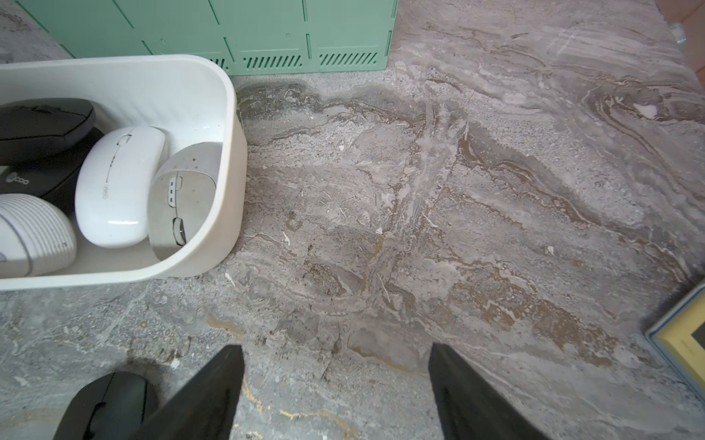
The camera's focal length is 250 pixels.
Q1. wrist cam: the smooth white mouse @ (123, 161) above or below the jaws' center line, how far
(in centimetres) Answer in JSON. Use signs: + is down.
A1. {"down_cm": -3.4}

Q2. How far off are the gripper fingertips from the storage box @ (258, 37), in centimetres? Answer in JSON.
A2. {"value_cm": 27.2}

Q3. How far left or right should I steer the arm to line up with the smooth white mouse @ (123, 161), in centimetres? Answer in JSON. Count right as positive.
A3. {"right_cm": -18.8}

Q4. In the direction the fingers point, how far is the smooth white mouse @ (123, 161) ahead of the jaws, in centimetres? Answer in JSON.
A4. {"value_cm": 14.2}

